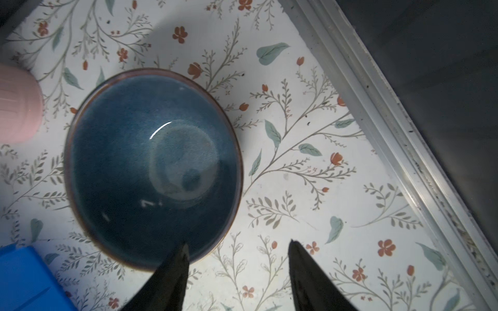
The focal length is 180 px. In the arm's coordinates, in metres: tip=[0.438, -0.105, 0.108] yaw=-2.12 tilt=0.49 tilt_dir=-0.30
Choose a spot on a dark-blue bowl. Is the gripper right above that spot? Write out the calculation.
Dark-blue bowl: pixel (153, 159)
Going straight down, the gripper lands at: (249, 202)
Error right in the image ≈ -0.105 m
Error up in the image ≈ 0.043 m
Image right, in the arm's axes = (cos(yaw), sin(yaw)) = (cos(-2.12), sin(-2.12)) = (-0.522, -0.853)
Image up, in the arm's axes = (-sin(yaw), cos(yaw)) = (0.853, -0.522)
Move = error right × image right + error up × image up = -0.105 × (-0.522, -0.853) + 0.043 × (0.853, -0.522) = (0.091, 0.067) m
Target = tip + move = (0.438, -0.105) + (0.091, 0.067) = (0.529, -0.038) m
Distance to move = √(0.091² + 0.067²) = 0.113 m
Lined up (within 0.02 m)? 0.113 ≥ 0.02, so no
